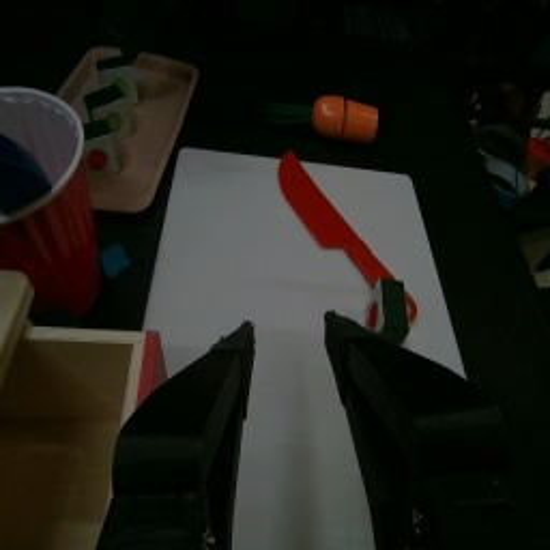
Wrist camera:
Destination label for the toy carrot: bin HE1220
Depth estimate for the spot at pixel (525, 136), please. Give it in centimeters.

70.5cm

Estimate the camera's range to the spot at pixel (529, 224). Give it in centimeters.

62.0cm

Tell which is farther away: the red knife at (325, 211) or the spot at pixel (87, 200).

the red knife at (325, 211)

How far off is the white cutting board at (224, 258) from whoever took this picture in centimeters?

29.4cm

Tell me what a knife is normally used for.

Cutting food

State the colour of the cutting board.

The cutting board is white.

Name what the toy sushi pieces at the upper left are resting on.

A pinkish tray

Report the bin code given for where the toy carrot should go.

HE1220

